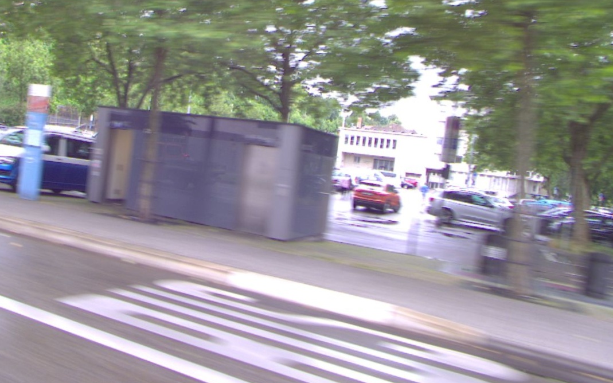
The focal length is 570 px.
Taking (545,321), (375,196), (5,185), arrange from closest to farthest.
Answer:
(545,321)
(5,185)
(375,196)

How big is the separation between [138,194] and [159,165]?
990mm

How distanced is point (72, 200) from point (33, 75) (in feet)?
144

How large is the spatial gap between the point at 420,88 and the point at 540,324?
196 inches

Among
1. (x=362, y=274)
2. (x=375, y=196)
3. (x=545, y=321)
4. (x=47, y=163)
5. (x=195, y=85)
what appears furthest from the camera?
(x=375, y=196)

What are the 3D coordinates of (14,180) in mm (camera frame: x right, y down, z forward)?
(-7957, -269, 14412)

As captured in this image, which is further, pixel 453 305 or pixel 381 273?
pixel 381 273

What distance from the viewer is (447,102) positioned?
12.1 m

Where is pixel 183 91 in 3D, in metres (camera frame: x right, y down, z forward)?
(-6.55, -5.13, 29.43)

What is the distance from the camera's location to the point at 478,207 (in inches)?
1172

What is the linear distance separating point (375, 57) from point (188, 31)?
3.49 metres

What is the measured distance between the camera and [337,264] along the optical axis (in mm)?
10063

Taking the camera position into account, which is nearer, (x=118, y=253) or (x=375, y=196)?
(x=118, y=253)

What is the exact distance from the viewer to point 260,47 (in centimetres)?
953

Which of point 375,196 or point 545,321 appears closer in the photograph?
point 545,321

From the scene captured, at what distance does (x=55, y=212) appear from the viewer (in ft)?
37.6

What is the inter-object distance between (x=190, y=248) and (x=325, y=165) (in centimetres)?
655

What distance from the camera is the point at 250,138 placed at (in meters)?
13.4

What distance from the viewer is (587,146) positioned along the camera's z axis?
24.8m

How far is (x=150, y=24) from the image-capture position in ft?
30.1

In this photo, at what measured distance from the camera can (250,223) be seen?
13633 millimetres

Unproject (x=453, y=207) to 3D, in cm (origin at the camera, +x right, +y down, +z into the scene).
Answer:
(717, 75, 3001)

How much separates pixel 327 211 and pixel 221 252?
21.9 ft
